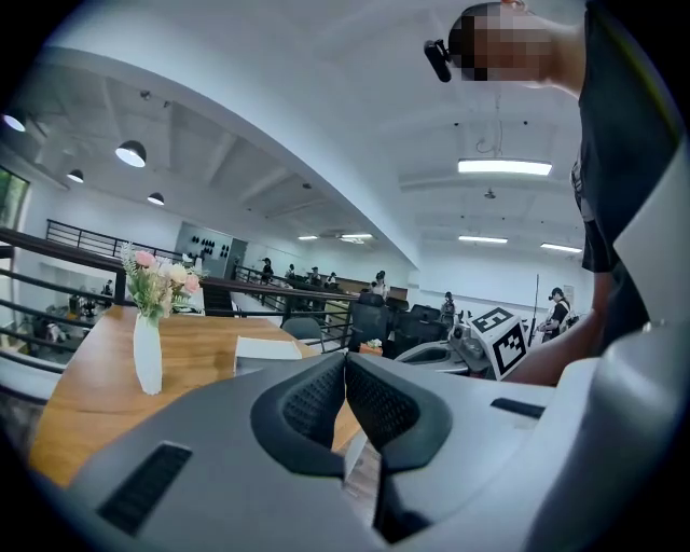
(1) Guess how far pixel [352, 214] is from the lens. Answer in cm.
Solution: About 273.1 cm from the camera.
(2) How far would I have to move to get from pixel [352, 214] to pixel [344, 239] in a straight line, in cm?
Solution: Straight line: 442.7 cm.
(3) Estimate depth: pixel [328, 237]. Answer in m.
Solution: It's roughly 7.150 m from the lens.
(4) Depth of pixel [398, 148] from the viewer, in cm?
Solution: The depth is 281.8 cm.
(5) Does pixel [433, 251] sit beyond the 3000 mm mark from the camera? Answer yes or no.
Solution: Yes.
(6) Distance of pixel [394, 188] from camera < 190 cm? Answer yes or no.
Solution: No.
